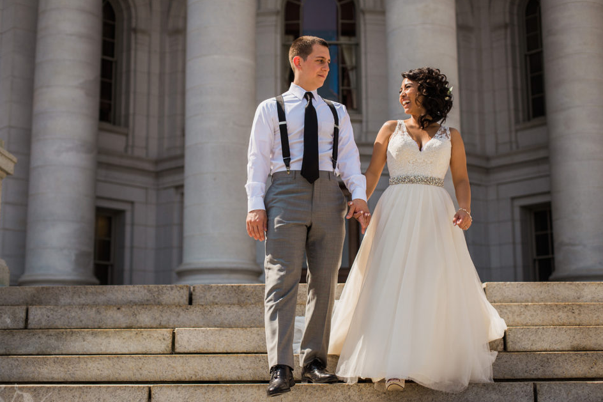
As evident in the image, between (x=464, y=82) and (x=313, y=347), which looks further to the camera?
(x=464, y=82)

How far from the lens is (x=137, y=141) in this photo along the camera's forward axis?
2045 centimetres

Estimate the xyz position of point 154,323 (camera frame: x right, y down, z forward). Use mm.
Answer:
(-1390, 1157, 7443)

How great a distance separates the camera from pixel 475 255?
1991cm

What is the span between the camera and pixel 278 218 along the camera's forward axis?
530 centimetres

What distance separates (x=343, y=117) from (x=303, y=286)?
3212mm

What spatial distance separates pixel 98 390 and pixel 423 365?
2.37 m

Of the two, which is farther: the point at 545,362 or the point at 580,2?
the point at 580,2

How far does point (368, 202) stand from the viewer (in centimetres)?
1866

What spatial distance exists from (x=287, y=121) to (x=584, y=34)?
12.8 metres

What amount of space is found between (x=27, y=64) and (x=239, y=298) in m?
11.0

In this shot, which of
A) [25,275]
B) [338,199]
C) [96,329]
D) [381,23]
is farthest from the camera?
[381,23]

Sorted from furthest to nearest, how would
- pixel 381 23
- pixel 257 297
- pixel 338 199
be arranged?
pixel 381 23
pixel 257 297
pixel 338 199

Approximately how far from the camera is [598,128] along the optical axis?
52.9ft

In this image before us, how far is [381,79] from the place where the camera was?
2003cm

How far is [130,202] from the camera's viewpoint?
20.2m

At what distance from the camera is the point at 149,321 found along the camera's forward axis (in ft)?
24.5

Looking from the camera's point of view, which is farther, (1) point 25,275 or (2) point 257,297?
(1) point 25,275

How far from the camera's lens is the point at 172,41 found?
21.0 metres

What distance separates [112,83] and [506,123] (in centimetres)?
1041

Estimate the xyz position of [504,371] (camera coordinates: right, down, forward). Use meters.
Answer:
(1.58, 1.32, 6.11)

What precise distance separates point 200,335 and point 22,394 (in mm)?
1602

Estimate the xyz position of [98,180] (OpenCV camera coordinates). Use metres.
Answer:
(-5.02, -0.50, 19.37)
